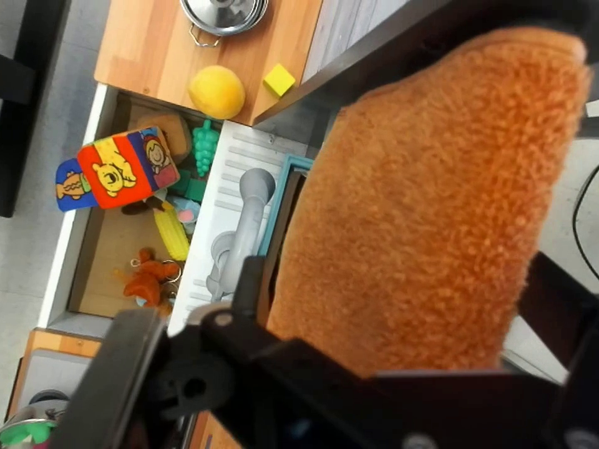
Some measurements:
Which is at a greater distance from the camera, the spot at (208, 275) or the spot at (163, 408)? Farther: the spot at (208, 275)
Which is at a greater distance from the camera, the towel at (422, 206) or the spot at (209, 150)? Farther: the spot at (209, 150)
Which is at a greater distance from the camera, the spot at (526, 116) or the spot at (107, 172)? Farther: the spot at (107, 172)
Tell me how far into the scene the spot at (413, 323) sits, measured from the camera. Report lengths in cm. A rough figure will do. It's 13 centimeters away.
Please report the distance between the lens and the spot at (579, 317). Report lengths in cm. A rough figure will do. It's 12 centimeters away.
